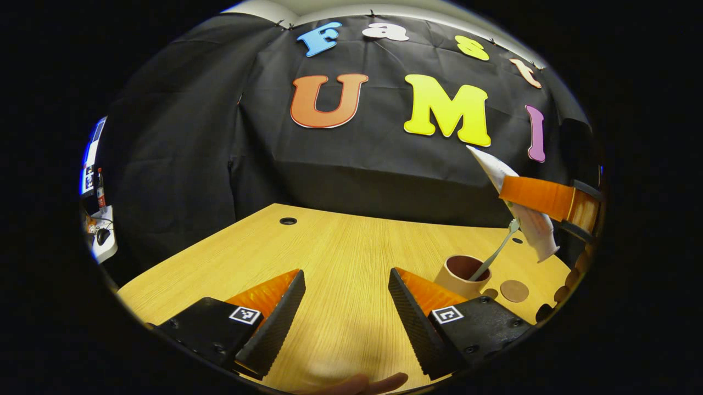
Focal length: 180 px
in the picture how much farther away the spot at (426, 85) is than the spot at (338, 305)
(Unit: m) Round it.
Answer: 0.25
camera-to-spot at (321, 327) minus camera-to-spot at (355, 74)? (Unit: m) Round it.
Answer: -0.33
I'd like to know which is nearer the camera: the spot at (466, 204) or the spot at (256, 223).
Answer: spot at (256, 223)
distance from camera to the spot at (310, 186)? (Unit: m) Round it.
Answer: 0.59
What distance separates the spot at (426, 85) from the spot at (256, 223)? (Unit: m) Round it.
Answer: 0.75
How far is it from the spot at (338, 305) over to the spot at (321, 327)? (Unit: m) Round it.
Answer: 0.05
